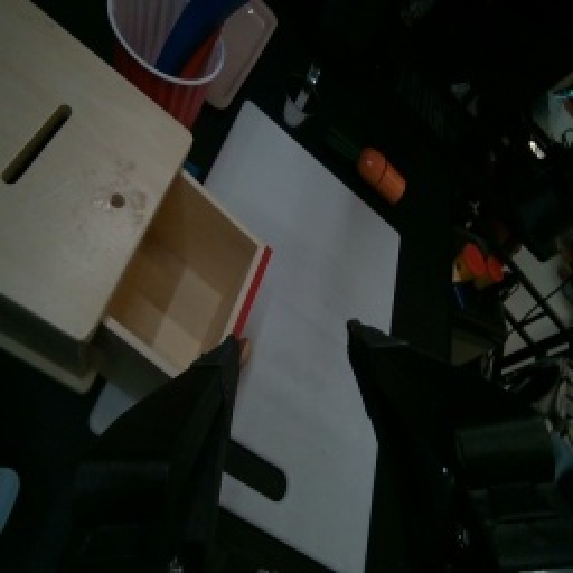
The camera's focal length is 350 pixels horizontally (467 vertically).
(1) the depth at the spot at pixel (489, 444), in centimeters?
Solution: It's 7.2 centimeters away.
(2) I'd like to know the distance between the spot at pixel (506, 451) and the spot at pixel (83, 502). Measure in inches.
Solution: approx 3.4 inches
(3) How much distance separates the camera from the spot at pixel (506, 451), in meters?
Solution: Roughly 0.071 meters.
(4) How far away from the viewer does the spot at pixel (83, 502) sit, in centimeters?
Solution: Approximately 6.8 centimeters.
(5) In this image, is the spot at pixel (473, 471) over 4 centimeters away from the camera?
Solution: yes
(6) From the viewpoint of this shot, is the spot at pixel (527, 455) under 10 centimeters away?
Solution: yes
